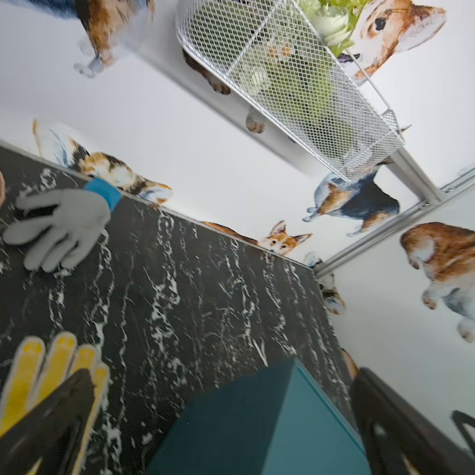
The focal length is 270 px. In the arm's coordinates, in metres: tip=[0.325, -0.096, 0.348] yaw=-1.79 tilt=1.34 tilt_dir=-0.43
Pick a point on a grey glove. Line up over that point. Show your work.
Grey glove: at (80, 216)
Going straight down, the gripper lands at: (12, 470)
Error right in the image ≈ -0.056 m (measured in the arm's xy plane; from this camera angle, the point appears right of the landing spot)
Error up in the image ≈ 0.305 m
Image right, in the arm's axes = (cos(yaw), sin(yaw)) = (cos(-1.79), sin(-1.79)) = (-0.217, -0.976)
Image up, in the arm's axes = (-sin(yaw), cos(yaw)) = (0.976, -0.217)
Move = error right * image right + error up * image up = -0.056 * (-0.217, -0.976) + 0.305 * (0.976, -0.217) = (0.310, -0.012) m
New position = tip + move = (0.325, -0.096) + (0.310, -0.012) = (0.635, -0.108) m
Distance to move = sqrt(0.310^2 + (-0.012)^2) = 0.310 m
Lined up to begin with (within 0.02 m)? 0.310 >= 0.02, so no
